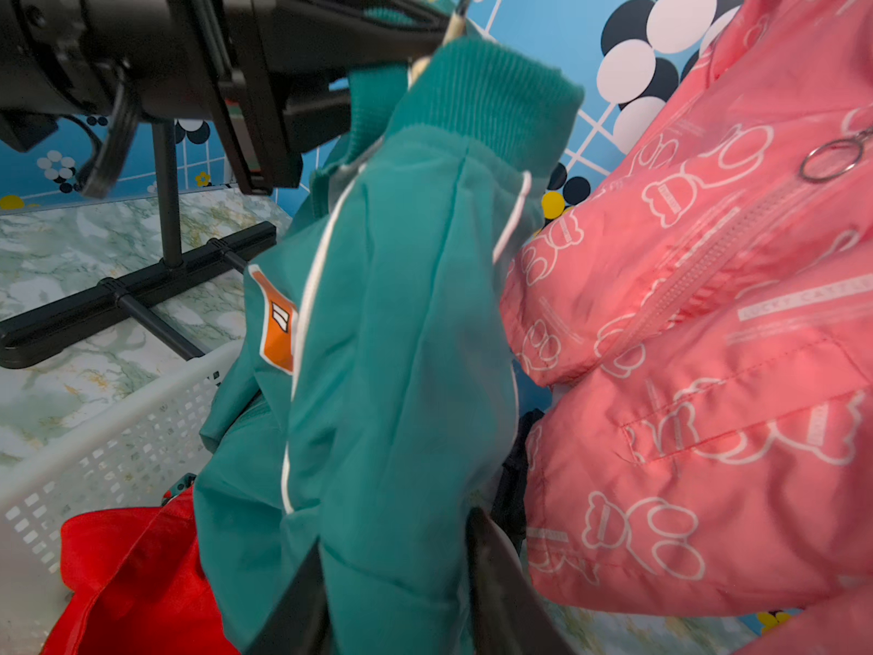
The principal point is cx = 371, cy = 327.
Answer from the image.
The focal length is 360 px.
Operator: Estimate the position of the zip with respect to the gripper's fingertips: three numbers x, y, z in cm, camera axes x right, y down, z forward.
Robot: (18.9, -9.3, 11.4)
